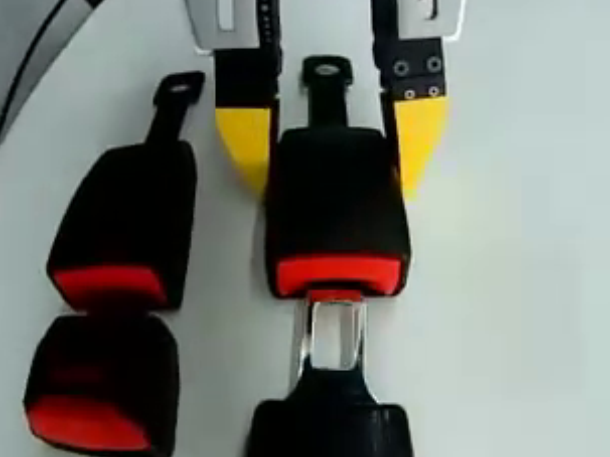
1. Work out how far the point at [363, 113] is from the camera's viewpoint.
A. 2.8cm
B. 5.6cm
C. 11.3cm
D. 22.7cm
D
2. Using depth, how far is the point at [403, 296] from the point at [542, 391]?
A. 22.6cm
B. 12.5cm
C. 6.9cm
C
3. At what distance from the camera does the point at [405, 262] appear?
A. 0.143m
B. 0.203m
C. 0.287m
A
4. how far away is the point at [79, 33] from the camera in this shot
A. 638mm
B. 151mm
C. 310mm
C
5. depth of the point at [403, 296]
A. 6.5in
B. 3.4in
A
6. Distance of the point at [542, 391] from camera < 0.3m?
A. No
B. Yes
B
